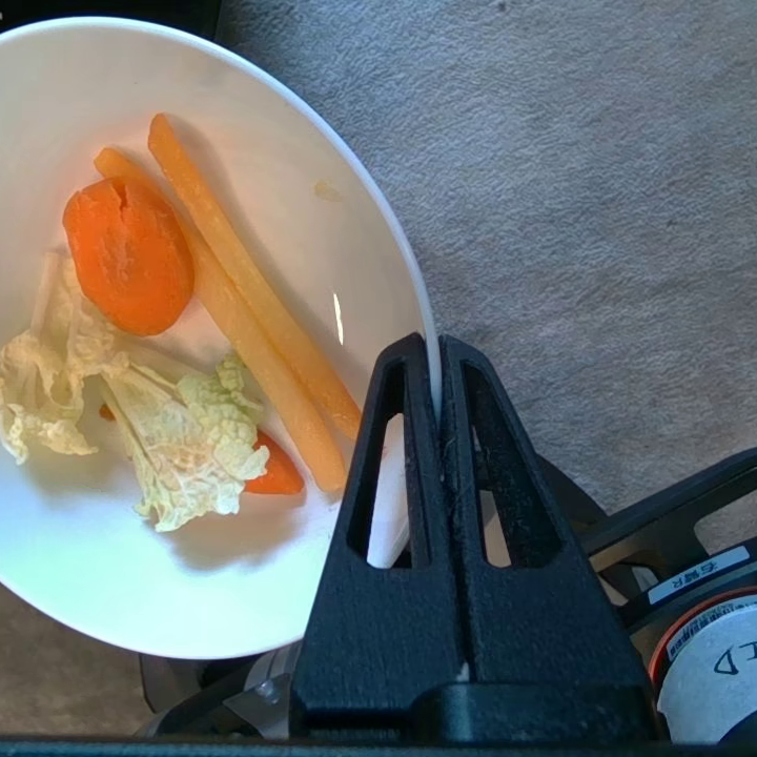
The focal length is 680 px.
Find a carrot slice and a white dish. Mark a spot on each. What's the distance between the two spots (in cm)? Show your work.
Carrot slice: pixel (125, 238), depth: about 15.0 cm
White dish: pixel (195, 592), depth: about 15.7 cm
Difference across the image: about 8.2 cm
Depth difference = 15.7 - 15.0 = 0.7 cm
Distance = sqrt(difference across the image^2 + depth difference^2) = sqrt(8.2^2 + 0.7^2) = 8.2 cm
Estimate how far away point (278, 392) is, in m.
0.154
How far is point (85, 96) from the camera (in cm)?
13.4
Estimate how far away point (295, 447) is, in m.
0.164
